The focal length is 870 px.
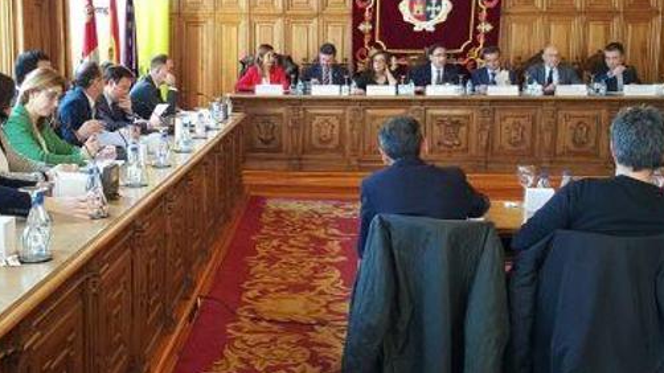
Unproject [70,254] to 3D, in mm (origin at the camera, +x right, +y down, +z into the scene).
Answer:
(-757, 198, 2461)

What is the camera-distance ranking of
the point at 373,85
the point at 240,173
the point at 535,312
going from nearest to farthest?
the point at 535,312
the point at 240,173
the point at 373,85

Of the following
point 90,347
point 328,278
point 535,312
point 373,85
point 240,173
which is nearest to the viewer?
point 90,347

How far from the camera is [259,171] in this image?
30.4ft

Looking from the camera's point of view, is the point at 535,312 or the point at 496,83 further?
the point at 496,83

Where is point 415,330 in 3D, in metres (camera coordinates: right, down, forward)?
(0.30, 0.53, 3.23)

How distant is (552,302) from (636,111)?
0.72 metres

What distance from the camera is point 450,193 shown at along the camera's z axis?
3362 mm

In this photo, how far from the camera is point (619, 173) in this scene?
10.2 feet

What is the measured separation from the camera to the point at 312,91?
929 centimetres

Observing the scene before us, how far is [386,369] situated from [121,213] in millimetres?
1137

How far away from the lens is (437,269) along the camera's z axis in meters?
3.13

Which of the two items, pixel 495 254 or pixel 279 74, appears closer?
pixel 495 254

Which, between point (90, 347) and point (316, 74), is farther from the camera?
point (316, 74)

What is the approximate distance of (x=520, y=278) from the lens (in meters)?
3.16

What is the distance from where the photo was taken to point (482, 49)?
1092 cm

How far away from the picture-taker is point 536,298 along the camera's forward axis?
10.4 ft

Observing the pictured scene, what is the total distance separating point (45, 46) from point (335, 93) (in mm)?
3024

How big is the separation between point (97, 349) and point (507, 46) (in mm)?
8978

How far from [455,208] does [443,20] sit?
25.9ft

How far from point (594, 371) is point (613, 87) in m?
7.23

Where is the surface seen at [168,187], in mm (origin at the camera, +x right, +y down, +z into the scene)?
(-776, 3, 4072)

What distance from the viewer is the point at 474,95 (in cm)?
912
